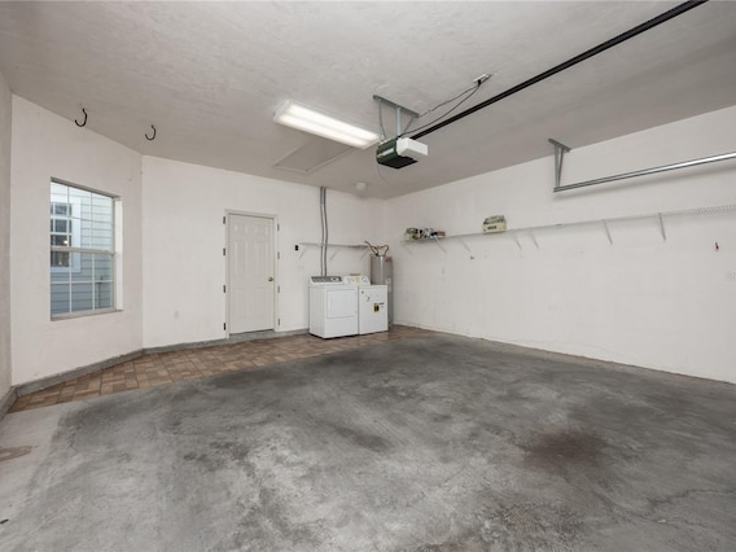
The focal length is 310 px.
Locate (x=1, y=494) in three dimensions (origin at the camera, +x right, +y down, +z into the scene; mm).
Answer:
(-1891, 1126, 1532)

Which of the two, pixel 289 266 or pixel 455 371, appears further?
pixel 289 266

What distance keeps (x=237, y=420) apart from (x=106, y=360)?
8.08 feet

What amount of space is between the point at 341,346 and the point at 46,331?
11.1ft

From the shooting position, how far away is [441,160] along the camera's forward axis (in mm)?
4603

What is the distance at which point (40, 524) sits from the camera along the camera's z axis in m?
1.35

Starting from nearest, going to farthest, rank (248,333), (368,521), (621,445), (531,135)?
(368,521) → (621,445) → (531,135) → (248,333)

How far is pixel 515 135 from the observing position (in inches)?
150

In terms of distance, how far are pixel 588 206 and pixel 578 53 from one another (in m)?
2.35

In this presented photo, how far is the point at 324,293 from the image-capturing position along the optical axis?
5305 millimetres

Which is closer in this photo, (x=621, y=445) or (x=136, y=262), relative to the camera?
(x=621, y=445)

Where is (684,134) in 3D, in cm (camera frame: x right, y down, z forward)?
(347, -156, 352)

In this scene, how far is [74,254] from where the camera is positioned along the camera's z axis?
342cm

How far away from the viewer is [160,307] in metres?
4.32

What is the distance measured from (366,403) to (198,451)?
1.32m

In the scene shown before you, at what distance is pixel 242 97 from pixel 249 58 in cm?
58

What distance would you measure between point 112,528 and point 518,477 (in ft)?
6.65

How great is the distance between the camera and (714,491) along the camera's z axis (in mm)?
1688

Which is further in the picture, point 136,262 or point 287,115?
point 136,262

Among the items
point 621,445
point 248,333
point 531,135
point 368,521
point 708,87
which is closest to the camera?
point 368,521

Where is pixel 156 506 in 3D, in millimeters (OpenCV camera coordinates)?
(-1036, 1122, 1475)

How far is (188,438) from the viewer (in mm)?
2084

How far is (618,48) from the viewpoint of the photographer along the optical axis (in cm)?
236
